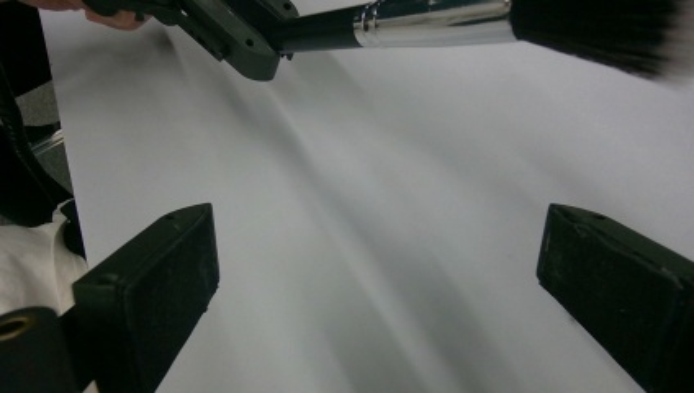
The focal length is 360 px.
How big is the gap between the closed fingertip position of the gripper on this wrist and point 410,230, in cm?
4.0

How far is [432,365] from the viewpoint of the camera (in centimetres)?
12.4

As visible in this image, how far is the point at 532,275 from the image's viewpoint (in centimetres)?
13.1

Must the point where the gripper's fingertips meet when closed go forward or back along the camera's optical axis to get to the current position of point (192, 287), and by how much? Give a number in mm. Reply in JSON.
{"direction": "back", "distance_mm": 37}

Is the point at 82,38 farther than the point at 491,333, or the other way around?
the point at 82,38

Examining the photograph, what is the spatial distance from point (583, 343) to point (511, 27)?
0.107 meters

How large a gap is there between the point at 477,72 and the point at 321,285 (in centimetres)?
12.8

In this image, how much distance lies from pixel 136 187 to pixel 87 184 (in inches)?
1.28

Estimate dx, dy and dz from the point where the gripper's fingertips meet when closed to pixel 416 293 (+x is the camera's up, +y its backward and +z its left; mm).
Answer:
(-31, -24, -18)

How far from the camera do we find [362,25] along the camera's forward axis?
0.331 feet

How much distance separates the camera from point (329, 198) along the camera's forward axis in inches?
6.36

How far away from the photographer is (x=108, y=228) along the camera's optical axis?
0.177 m

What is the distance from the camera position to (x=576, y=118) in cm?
15.6

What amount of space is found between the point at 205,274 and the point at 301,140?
0.108 meters

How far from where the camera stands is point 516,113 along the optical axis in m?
0.163

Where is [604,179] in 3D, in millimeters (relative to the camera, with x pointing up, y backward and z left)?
(7, -142, -104)

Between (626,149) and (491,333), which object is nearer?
(491,333)

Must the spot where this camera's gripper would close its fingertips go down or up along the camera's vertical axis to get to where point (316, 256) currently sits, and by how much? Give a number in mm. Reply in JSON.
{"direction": "down", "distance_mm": 19}

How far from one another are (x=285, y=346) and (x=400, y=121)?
11.2cm

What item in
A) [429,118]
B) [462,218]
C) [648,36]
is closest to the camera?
[648,36]

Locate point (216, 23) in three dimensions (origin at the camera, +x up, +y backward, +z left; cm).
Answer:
(6.3, -13.1, 4.8)

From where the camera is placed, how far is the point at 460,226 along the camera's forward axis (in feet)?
0.475

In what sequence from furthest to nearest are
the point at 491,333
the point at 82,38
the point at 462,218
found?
the point at 82,38
the point at 462,218
the point at 491,333

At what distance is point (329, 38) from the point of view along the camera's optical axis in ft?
0.376

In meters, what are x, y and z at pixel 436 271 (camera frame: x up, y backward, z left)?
(-0.029, -0.139, -0.035)

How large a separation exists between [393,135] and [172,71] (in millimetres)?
150

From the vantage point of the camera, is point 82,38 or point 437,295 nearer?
point 437,295
